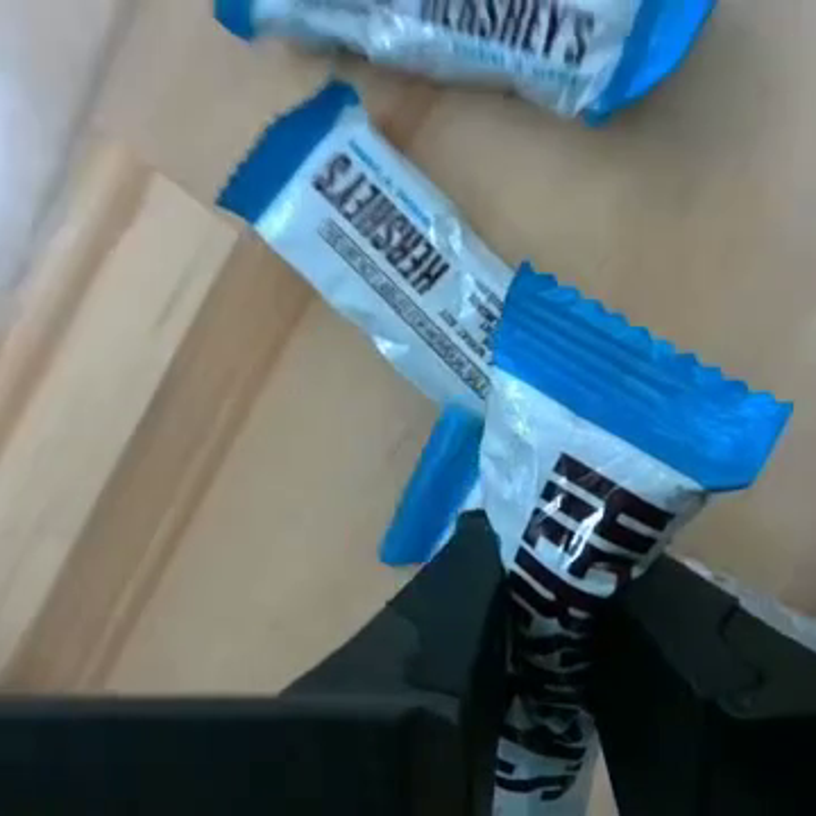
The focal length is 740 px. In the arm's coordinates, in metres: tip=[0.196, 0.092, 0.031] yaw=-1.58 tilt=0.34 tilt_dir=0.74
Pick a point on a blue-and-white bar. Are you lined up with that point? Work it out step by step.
Blue-and-white bar: at (585, 515)
Spot straight below the gripper: (541, 543)
Gap right in the image ≈ 0.010 m
Gap up in the image ≈ 0.011 m
Image right, in the arm's axes = (cos(yaw), sin(yaw)) = (cos(-1.58), sin(-1.58)) = (-0.009, -1.000)
Image up, in the arm's axes = (-sin(yaw), cos(yaw)) = (1.000, -0.009)
Move = gap right × image right + gap up × image up = 0.010 × (-0.009, -1.000) + 0.011 × (1.000, -0.009) = (0.011, -0.010) m
New position = tip + move = (0.196, 0.092) + (0.011, -0.010) = (0.207, 0.082) m
Length of the move = √(0.011² + (-0.010)²) = 0.015 m
Lined up (within 0.02 m)? 0.015 < 0.02, so yes
